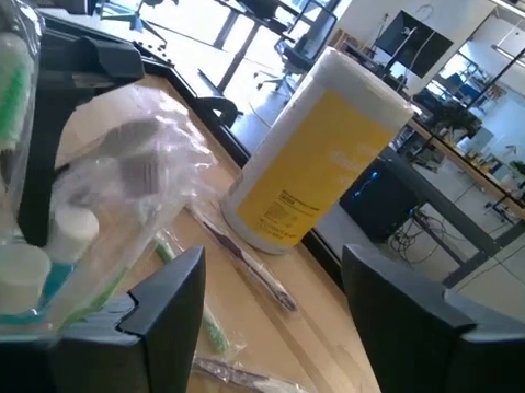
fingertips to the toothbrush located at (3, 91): 10.3 cm.
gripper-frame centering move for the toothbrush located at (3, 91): 8.9 cm to the left, 4.8 cm up.
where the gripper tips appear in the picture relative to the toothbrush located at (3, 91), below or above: Below.
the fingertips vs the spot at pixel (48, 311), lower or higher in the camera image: Higher.
